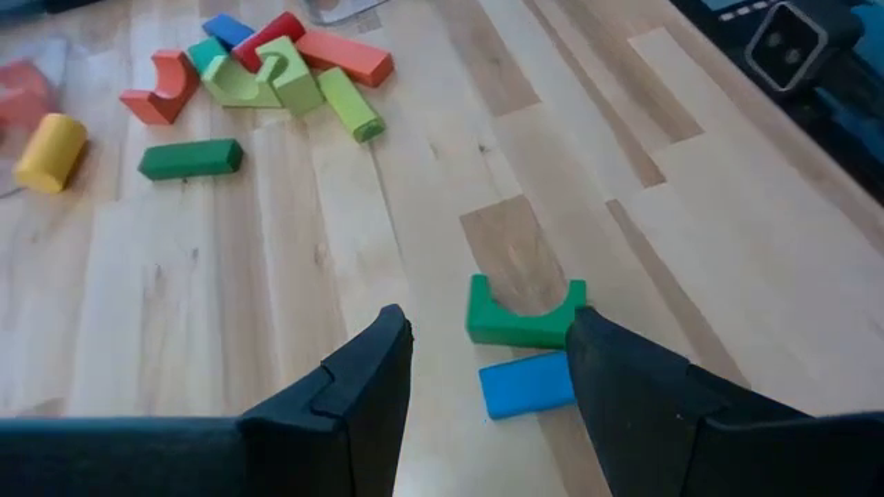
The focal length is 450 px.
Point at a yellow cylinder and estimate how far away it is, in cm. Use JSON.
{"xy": [47, 160], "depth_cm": 34.8}
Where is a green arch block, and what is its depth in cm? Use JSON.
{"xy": [499, 326], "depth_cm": 22.5}
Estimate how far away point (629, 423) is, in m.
0.075
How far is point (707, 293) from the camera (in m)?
0.247
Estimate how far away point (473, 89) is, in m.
0.352
